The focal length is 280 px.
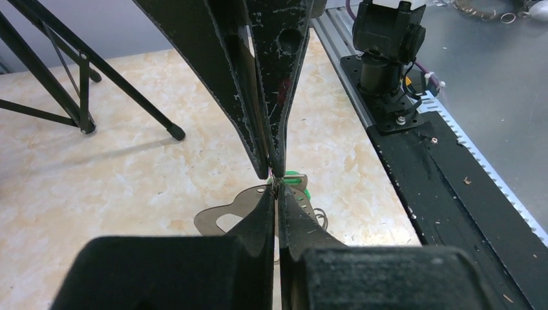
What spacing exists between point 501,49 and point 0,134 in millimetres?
910

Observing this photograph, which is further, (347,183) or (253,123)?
(347,183)

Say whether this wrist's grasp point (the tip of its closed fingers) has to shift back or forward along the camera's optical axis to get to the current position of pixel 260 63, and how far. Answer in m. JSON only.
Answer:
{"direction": "back", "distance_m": 0.057}

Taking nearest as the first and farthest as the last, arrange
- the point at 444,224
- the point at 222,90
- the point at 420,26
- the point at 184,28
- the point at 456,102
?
the point at 184,28 → the point at 222,90 → the point at 444,224 → the point at 420,26 → the point at 456,102

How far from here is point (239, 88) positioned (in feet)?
0.333

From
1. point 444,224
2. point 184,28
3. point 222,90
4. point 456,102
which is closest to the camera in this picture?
point 184,28

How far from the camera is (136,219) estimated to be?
1.157 feet

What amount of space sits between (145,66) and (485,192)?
24.48 inches

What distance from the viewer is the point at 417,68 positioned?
502mm

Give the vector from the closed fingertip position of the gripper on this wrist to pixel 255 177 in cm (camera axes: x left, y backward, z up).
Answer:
(3.1, -23.1, -1.2)

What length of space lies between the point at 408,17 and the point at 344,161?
7.58 inches

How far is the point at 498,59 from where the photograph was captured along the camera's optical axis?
500 millimetres

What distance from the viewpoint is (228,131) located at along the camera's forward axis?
1.439ft

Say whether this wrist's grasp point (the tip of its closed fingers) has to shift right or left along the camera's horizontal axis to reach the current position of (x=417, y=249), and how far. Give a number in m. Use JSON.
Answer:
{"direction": "right", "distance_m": 0.017}

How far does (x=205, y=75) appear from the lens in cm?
9.6

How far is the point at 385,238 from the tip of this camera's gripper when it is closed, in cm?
22.0

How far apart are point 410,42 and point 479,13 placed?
0.391m

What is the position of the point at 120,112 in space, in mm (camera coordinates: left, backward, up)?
(277, -487, 74)

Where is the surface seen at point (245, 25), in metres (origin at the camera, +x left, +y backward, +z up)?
(0.011, -0.089, 0.041)

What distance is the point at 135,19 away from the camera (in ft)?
1.977

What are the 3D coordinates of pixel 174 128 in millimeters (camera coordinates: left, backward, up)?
(156, -419, 39)

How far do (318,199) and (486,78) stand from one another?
14.76 inches

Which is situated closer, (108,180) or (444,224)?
(444,224)

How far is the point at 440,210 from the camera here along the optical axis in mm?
328

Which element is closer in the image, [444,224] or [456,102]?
[444,224]

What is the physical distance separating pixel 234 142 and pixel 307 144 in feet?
0.364

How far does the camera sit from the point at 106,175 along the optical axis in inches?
15.77
